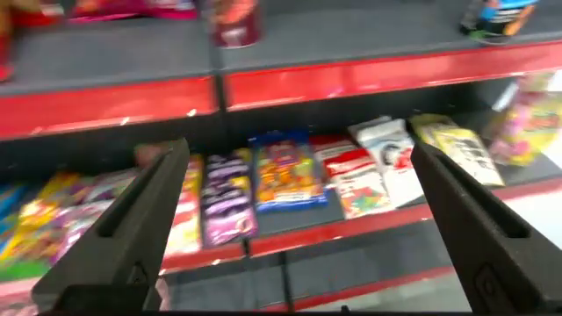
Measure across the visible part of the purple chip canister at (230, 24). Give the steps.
Physical size ≈ 5.7 cm
Opposite edges: (212, 24), (259, 24)
Size in pixels = 259 − 212 = 47 px
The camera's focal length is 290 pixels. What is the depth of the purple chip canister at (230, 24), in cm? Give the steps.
Depth = focal length × physical size / size in pixels = 290 × 5.7 / 47 = 35.2 cm
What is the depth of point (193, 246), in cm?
60.3
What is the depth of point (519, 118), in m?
0.702
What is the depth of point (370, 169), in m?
0.705
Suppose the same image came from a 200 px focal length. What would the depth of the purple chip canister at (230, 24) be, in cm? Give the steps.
Depth = focal length × physical size / size in pixels = 200 × 5.7 / 47 = 24.3 cm
